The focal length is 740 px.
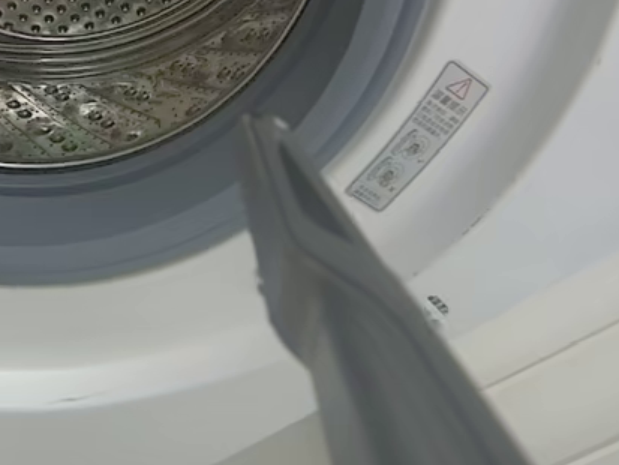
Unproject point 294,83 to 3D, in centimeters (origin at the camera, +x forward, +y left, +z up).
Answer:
(37.6, 0.7, 7.4)

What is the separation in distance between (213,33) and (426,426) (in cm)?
67.7

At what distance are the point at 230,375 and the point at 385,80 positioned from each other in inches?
7.43

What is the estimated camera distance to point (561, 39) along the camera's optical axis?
34.8cm

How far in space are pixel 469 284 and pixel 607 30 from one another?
0.484 feet

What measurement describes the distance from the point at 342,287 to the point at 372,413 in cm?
1.4

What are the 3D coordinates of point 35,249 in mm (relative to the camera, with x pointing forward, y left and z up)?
(369, 138, -12)

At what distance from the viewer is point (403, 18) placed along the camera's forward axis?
12.89 inches

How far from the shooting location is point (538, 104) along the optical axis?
1.203 ft

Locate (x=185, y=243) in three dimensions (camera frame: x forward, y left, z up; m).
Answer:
(0.387, 0.063, -0.007)

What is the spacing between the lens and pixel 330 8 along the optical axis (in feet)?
1.204

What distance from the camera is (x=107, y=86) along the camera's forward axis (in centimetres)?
69.2

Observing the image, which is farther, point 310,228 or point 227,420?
point 227,420

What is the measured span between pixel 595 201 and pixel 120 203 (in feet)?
0.770

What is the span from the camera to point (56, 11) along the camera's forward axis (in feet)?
2.218

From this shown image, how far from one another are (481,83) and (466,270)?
103 millimetres

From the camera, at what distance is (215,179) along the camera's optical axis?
38.5 cm

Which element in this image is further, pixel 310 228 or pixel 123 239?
pixel 123 239

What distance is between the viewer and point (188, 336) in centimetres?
43.5

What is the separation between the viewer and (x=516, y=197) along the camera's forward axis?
15.35 inches
